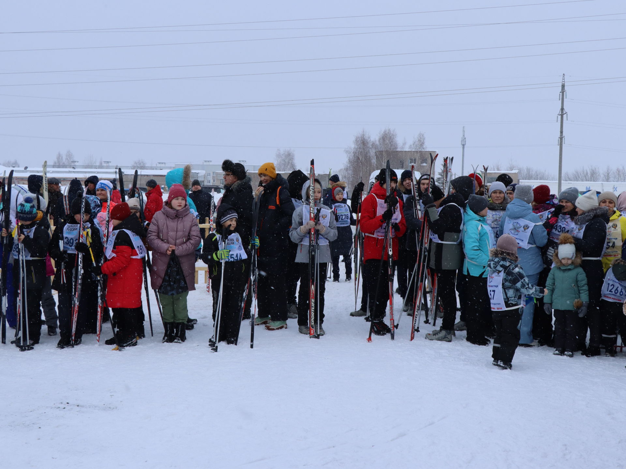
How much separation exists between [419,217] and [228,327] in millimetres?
2533

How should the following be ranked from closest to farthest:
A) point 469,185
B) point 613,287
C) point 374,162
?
1. point 613,287
2. point 469,185
3. point 374,162

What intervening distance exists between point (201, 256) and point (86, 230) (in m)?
1.30

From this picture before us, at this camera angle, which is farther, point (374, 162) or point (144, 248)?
point (374, 162)

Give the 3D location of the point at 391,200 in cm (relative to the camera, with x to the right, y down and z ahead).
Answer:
(85, -37, 564)

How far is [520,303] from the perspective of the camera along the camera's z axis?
4.73m

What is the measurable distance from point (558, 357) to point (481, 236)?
4.68ft

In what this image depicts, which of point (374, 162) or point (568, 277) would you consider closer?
point (568, 277)

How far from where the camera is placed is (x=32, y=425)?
11.3 ft

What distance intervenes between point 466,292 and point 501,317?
1383mm

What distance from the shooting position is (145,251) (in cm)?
569

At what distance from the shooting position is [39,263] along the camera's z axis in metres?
5.49

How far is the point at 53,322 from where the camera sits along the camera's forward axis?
5.79 meters

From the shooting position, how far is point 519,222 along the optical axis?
5656 mm

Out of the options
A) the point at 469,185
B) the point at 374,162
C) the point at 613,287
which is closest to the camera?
the point at 613,287

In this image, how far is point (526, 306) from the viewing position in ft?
18.4

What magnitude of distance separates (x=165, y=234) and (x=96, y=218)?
0.91 m

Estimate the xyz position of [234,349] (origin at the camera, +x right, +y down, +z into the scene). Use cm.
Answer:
(-80, 118, 534)

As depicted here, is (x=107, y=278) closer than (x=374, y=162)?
Yes

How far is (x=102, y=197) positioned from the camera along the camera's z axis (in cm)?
608

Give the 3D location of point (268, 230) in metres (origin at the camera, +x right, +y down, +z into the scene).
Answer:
(-0.52, -0.05, 6.09)

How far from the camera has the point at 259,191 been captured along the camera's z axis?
601 cm

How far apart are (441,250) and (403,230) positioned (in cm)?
60
